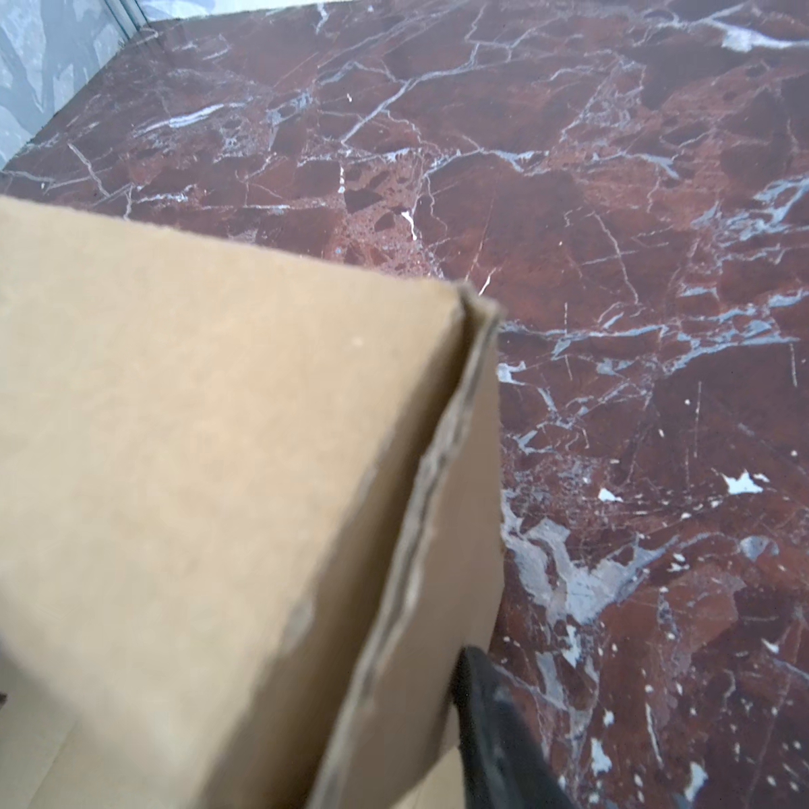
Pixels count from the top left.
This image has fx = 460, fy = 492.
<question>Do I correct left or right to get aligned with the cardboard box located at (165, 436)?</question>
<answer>Left.</answer>
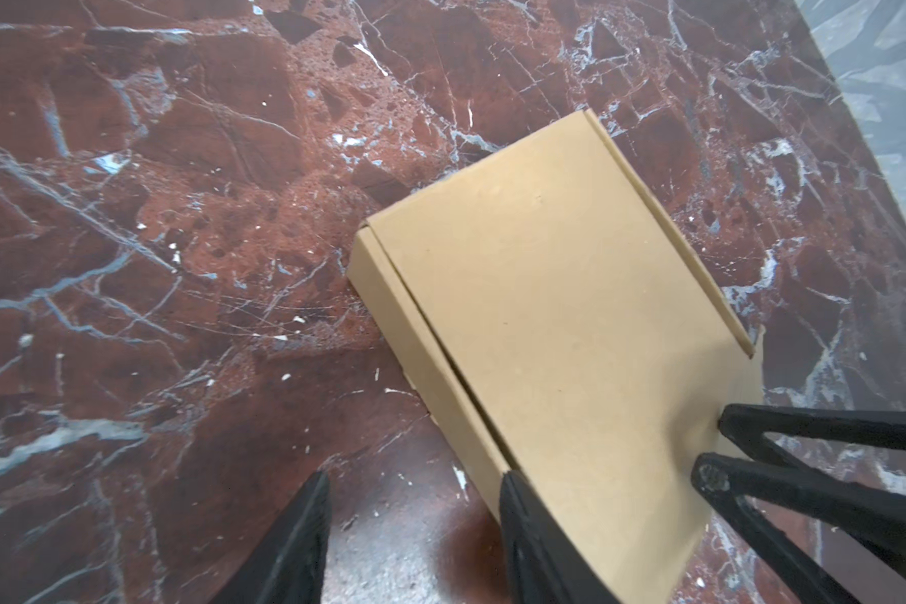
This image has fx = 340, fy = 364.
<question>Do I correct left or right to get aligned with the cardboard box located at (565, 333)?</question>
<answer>Right.</answer>
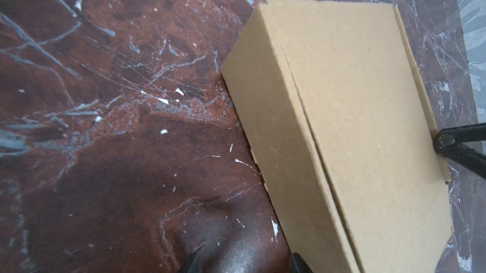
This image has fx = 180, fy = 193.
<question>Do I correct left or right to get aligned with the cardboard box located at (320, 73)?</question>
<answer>Right.</answer>
